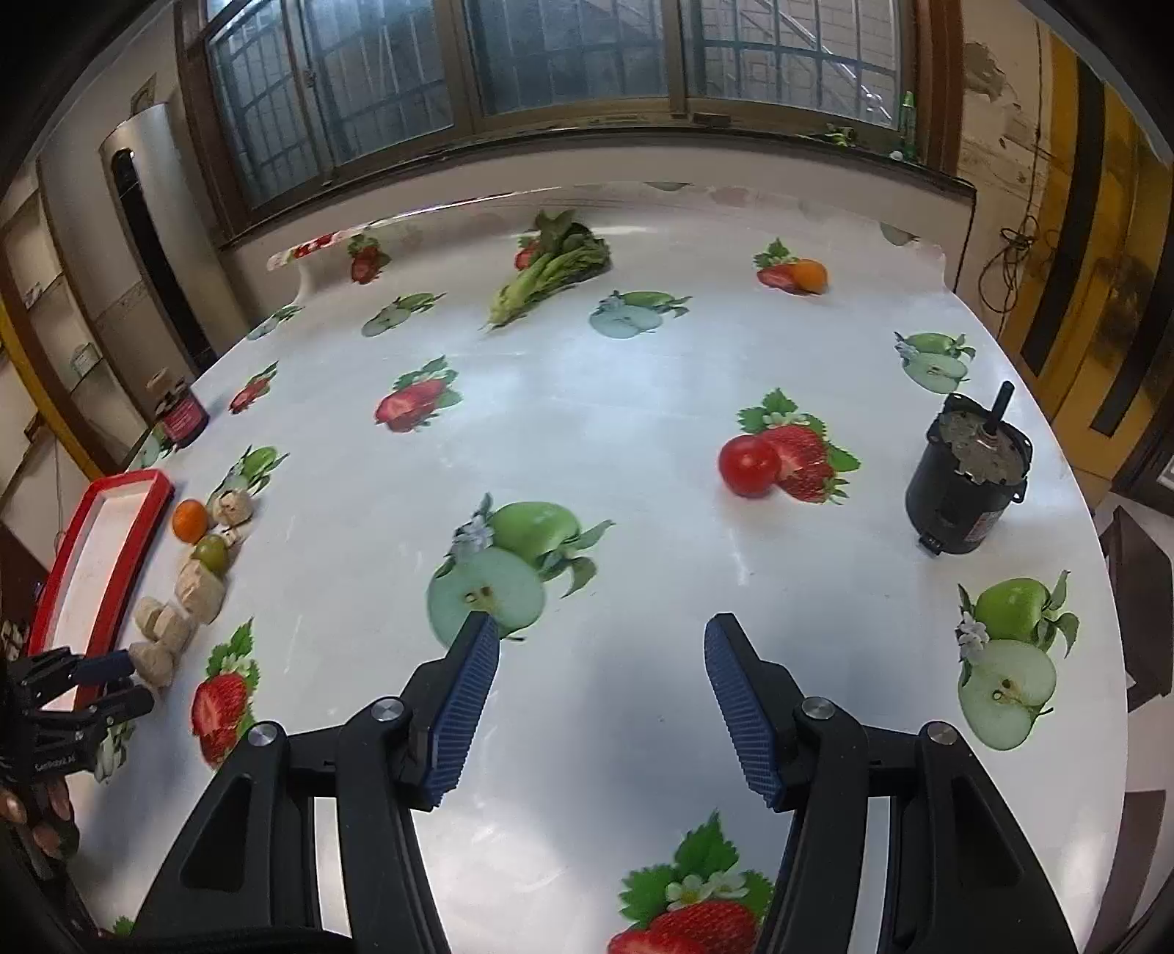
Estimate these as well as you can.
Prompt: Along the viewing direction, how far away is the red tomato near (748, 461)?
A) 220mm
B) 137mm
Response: A

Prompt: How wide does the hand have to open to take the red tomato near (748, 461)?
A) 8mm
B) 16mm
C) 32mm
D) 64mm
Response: C

